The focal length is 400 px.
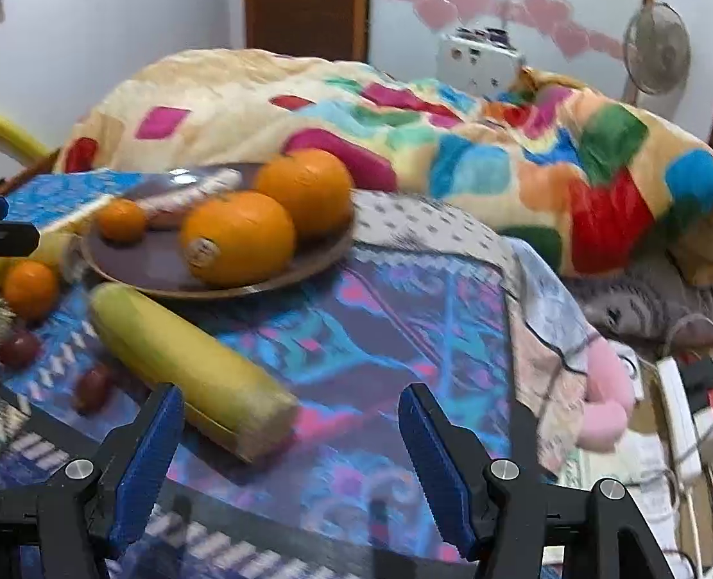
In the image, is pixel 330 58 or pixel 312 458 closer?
pixel 312 458

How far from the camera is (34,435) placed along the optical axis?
0.13m

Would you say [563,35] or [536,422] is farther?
[563,35]

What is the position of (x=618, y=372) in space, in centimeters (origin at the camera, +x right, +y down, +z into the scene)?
(32.3, 9.6, 39.8)

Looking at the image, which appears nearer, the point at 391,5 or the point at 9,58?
the point at 9,58

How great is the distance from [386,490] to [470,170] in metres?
0.47

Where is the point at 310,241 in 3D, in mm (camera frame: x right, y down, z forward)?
(-29, -31, 253)

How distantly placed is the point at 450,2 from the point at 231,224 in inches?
78.29

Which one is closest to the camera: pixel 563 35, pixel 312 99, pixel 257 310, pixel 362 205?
pixel 257 310

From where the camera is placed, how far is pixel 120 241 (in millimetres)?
232

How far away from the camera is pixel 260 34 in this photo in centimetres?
226.4

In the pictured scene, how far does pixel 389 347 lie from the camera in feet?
0.67

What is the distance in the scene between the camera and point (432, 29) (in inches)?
64.46

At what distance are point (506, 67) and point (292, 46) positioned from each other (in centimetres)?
156.6

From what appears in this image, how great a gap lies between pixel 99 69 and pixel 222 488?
1831 millimetres

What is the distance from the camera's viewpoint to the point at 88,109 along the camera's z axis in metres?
1.26

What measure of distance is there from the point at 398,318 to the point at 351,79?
0.83m

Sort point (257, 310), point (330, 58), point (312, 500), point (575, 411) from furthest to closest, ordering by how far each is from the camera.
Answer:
point (330, 58), point (575, 411), point (257, 310), point (312, 500)

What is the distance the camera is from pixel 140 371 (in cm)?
15.0

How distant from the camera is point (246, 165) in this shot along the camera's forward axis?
1.081 feet

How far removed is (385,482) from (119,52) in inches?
77.49

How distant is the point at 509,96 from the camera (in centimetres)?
99.0

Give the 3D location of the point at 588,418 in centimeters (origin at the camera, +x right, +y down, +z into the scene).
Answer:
(24.9, 13.0, 35.0)
